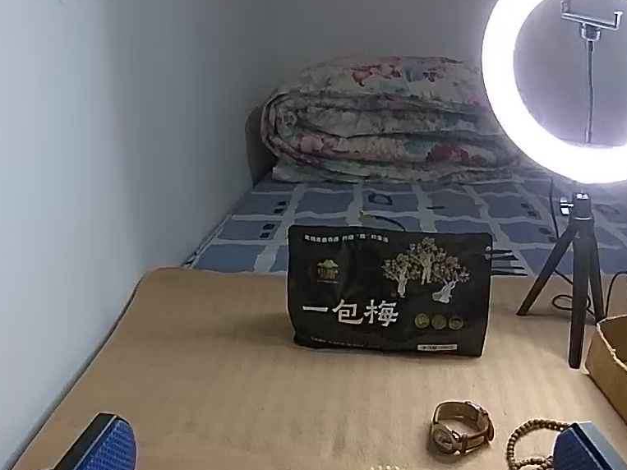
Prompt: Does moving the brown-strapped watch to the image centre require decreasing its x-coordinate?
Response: Yes.

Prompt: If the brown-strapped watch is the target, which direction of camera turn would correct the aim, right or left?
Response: Right.

